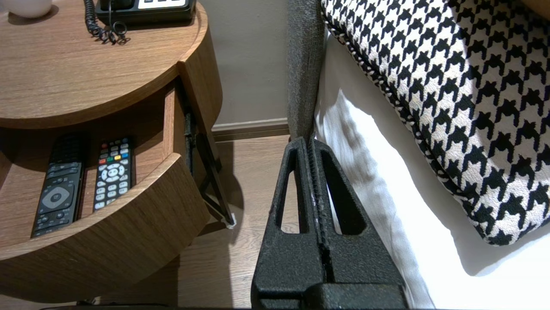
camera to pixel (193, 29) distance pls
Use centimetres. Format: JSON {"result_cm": 45.0}
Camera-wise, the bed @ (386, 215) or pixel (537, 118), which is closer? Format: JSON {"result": "pixel (537, 118)"}
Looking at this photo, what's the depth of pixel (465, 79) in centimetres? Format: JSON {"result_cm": 22.6}
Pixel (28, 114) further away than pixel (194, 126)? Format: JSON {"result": false}
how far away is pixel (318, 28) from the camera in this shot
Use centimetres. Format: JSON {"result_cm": 44.2}
